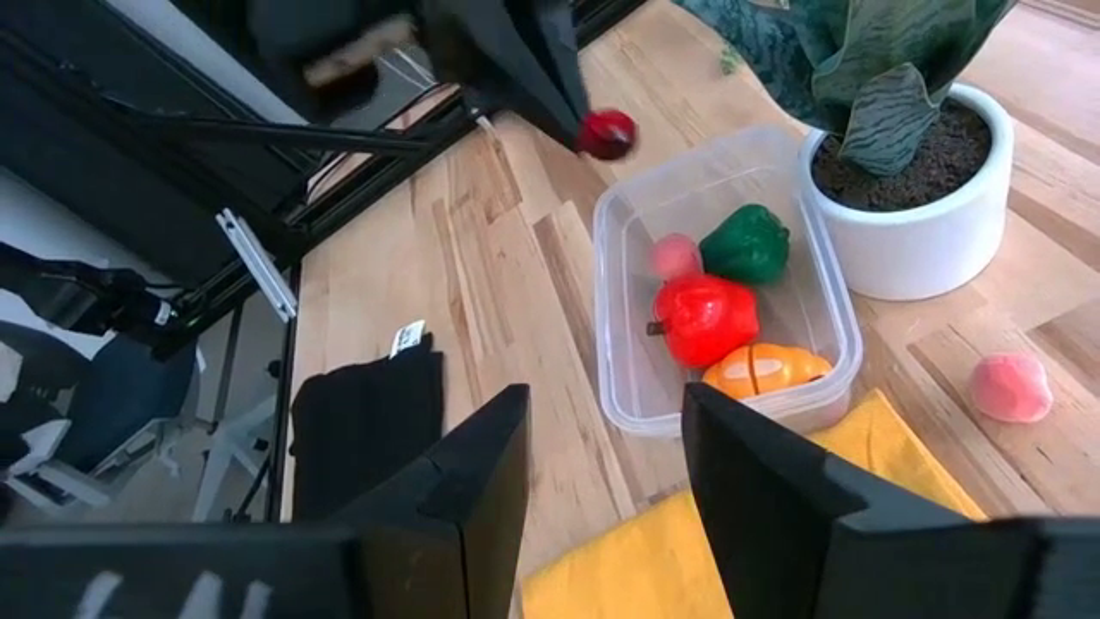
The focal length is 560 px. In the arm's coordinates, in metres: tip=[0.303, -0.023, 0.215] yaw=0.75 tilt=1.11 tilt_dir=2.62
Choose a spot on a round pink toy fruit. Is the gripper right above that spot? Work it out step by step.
Round pink toy fruit: at (1009, 389)
Where the gripper would land: (829, 608)
Gap right in the picture ≈ 0.103 m
Gap up in the picture ≈ 0.076 m
Picture right, in the arm's axes = (cos(yaw), sin(yaw)) = (cos(0.75), sin(0.75)) = (0.732, 0.682)
Picture up, in the arm's axes = (-sin(yaw), cos(yaw)) = (-0.682, 0.732)
Move = gap right * picture right + gap up * picture up = 0.103 * (0.732, 0.682) + 0.076 * (-0.682, 0.732) = (0.024, 0.126) m
Target = tip + move = (0.303, -0.023) + (0.024, 0.126) = (0.327, 0.103) m
Distance to move = sqrt(0.024^2 + 0.126^2) = 0.128 m
Lined up (within 0.02 m)? 0.128 >= 0.02, so no
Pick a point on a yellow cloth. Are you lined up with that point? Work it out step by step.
Yellow cloth: at (640, 575)
Where the gripper would land: (829, 608)
Gap right in the picture ≈ -0.088 m
Gap up in the picture ≈ 0.022 m
Picture right, in the arm's axes = (cos(yaw), sin(yaw)) = (cos(0.75), sin(0.75)) = (0.732, 0.682)
Picture up, in the arm's axes = (-sin(yaw), cos(yaw)) = (-0.682, 0.732)
Move = gap right * picture right + gap up * picture up = -0.088 * (0.732, 0.682) + 0.022 * (-0.682, 0.732) = (-0.079, -0.044) m
Target = tip + move = (0.303, -0.023) + (-0.079, -0.044) = (0.224, -0.067) m
Distance to move = sqrt((-0.079)^2 + (-0.044)^2) = 0.090 m
Lined up (within 0.02 m)? 0.090 >= 0.02, so no
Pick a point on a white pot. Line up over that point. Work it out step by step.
White pot: at (918, 250)
Where the gripper would land: (829, 608)
Gap right in the picture ≈ 0.092 m
Gap up in the picture ≈ 0.143 m
Picture right, in the arm's axes = (cos(yaw), sin(yaw)) = (cos(0.75), sin(0.75)) = (0.732, 0.682)
Picture up, in the arm's axes = (-sin(yaw), cos(yaw)) = (-0.682, 0.732)
Move = gap right * picture right + gap up * picture up = 0.092 * (0.732, 0.682) + 0.143 * (-0.682, 0.732) = (-0.030, 0.167) m
Target = tip + move = (0.303, -0.023) + (-0.030, 0.167) = (0.273, 0.144) m
Distance to move = sqrt((-0.030)^2 + 0.167^2) = 0.170 m
Lined up already (within 0.02 m)? 0.170 >= 0.02, so no
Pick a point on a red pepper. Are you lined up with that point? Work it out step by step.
Red pepper: at (705, 306)
Where the gripper would land: (829, 608)
Gap right in the picture ≈ -0.016 m
Gap up in the picture ≈ 0.147 m
Picture right, in the arm's axes = (cos(yaw), sin(yaw)) = (cos(0.75), sin(0.75)) = (0.732, 0.682)
Picture up, in the arm's axes = (-sin(yaw), cos(yaw)) = (-0.682, 0.732)
Move = gap right * picture right + gap up * picture up = -0.016 * (0.732, 0.682) + 0.147 * (-0.682, 0.732) = (-0.112, 0.097) m
Target = tip + move = (0.303, -0.023) + (-0.112, 0.097) = (0.191, 0.074) m
Distance to move = sqrt((-0.112)^2 + 0.097^2) = 0.148 m
Lined up (within 0.02 m)? 0.148 >= 0.02, so no
